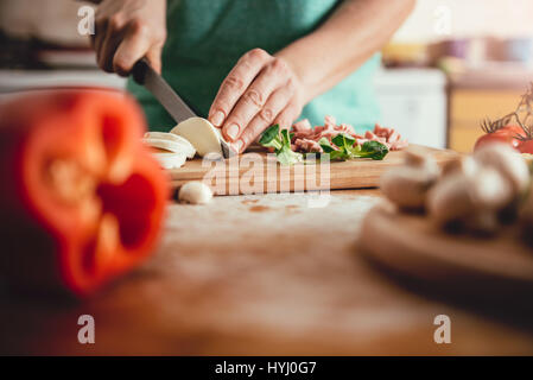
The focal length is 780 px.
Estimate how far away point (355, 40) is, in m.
1.042
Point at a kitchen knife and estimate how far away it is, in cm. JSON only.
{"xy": [169, 96], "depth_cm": 94.9}
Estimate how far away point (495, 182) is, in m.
0.547
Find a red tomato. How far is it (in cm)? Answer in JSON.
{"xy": [501, 137], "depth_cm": 87.7}
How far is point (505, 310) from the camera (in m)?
0.536
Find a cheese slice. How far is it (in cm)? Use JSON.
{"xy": [169, 143], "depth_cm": 80.9}
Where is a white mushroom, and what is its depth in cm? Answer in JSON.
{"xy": [470, 198], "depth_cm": 54.2}
